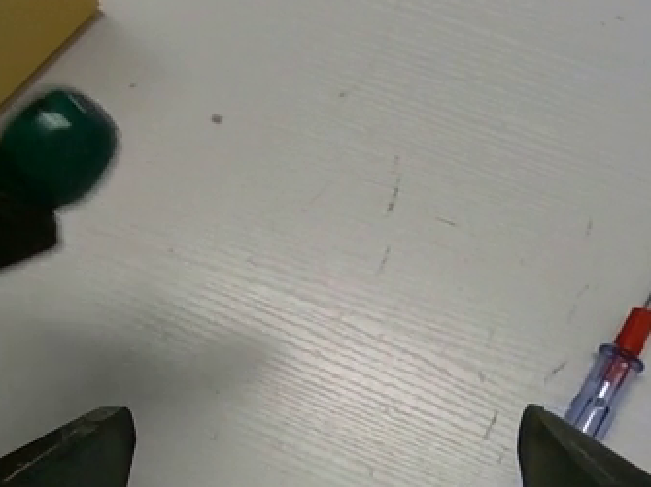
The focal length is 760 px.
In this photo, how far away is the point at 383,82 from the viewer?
0.447m

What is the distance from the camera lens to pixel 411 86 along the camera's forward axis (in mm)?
445

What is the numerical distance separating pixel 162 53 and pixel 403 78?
5.61 inches

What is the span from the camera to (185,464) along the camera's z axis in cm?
38.1

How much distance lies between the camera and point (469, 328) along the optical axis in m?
0.392

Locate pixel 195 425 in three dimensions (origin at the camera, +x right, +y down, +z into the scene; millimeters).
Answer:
(-67, 94, 388)

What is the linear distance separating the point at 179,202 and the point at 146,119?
57 mm

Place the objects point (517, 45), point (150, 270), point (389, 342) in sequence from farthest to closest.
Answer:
point (517, 45) > point (150, 270) > point (389, 342)

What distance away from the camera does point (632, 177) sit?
0.413 m

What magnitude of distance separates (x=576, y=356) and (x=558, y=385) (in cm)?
1.8

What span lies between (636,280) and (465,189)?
10.3 cm

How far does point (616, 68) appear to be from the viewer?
437 millimetres

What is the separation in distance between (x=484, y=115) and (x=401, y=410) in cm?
17.2

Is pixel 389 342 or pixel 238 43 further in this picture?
pixel 238 43

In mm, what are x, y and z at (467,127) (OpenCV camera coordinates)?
(79, -64, 433)

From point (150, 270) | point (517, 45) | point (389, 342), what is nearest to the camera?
point (389, 342)

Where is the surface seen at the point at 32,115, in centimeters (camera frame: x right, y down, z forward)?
(-8.9, -3.8, 24.2)

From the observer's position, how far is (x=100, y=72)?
0.467 m

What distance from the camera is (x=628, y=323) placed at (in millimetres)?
372

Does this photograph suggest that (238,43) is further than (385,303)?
Yes

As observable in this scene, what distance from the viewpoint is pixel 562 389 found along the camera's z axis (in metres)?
0.376

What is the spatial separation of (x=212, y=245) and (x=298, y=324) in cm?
6.6
